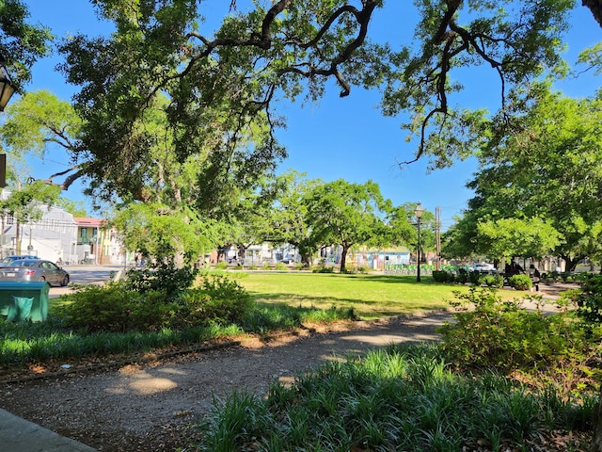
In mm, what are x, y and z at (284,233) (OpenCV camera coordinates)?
(-2047, 877, 47500)

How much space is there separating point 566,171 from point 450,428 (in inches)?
587

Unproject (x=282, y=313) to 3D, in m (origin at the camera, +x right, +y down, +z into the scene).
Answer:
(-0.46, 2.18, 9.58)

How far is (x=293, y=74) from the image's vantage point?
10.5m

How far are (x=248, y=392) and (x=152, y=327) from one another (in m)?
3.64

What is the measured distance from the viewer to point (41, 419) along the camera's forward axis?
3.90m

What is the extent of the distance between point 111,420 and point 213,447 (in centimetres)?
175

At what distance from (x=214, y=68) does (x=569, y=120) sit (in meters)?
15.2

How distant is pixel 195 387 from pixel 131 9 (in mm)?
6226

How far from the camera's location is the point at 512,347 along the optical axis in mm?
4473

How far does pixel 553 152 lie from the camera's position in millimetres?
15062

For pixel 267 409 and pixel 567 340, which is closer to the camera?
pixel 267 409

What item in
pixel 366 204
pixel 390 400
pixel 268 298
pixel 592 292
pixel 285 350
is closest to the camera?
pixel 390 400

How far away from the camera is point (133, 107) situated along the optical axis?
731cm

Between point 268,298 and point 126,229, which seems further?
point 126,229

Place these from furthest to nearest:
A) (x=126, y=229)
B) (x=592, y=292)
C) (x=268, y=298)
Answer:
(x=126, y=229) > (x=268, y=298) > (x=592, y=292)

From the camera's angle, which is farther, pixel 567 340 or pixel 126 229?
pixel 126 229

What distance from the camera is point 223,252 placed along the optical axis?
6406cm

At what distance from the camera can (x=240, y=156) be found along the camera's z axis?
11078 millimetres

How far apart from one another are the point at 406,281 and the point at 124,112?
2504cm

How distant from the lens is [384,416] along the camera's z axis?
10.4 ft

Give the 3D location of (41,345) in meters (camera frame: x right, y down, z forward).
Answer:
(-3.90, 1.79, 5.75)

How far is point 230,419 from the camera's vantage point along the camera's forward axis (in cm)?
308
